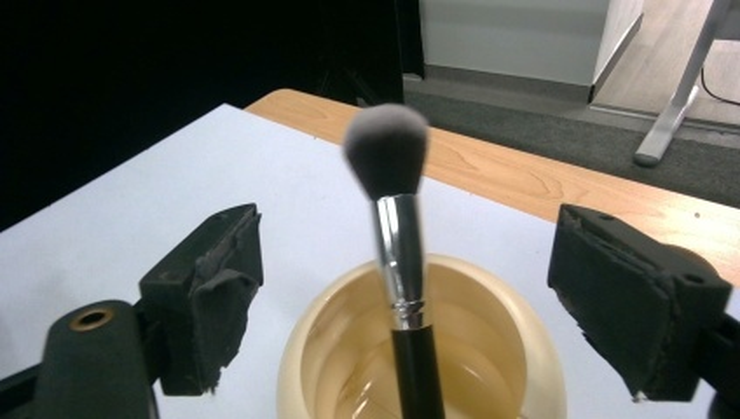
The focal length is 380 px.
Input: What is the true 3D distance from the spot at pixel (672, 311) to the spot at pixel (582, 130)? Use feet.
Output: 5.2 ft
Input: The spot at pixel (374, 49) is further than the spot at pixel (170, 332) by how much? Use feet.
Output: 4.4 ft
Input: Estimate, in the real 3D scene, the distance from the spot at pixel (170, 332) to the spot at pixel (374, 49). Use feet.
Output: 4.8 ft
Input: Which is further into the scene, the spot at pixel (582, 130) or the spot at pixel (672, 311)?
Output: the spot at pixel (582, 130)
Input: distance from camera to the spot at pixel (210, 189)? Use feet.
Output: 1.3 ft
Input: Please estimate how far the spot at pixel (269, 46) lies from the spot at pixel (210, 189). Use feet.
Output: 3.1 ft
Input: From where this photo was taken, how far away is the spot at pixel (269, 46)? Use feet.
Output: 3.9 ft
